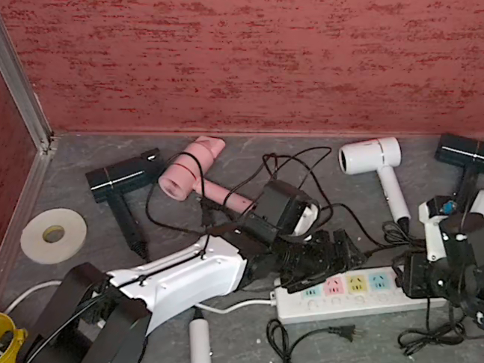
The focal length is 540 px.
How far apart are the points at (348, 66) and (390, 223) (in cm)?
33.1
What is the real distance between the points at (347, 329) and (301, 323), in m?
0.079
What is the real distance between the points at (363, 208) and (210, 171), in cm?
33.1
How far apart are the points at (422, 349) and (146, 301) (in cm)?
56.3
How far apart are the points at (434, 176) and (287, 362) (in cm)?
53.1
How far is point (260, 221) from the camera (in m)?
0.729
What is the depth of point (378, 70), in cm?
111.9
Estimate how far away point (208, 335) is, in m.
0.907
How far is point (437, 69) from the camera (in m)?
1.109
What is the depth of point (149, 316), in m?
0.497
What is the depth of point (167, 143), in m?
1.219
